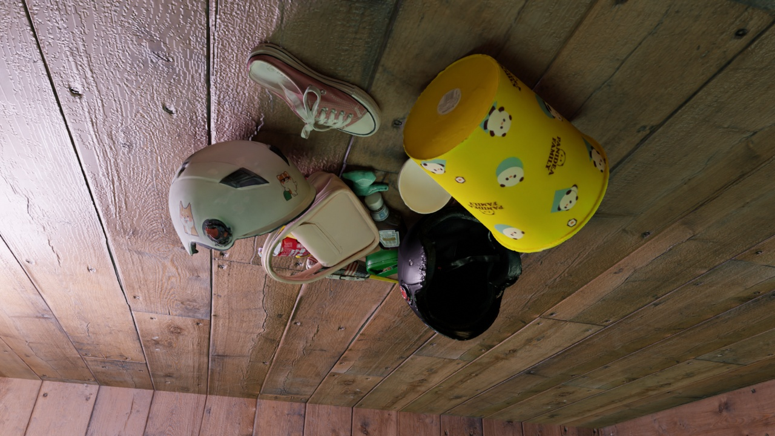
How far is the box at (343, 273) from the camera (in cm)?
136.9
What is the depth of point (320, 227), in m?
1.062
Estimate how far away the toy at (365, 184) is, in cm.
110.9
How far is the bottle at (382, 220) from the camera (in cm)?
122.1
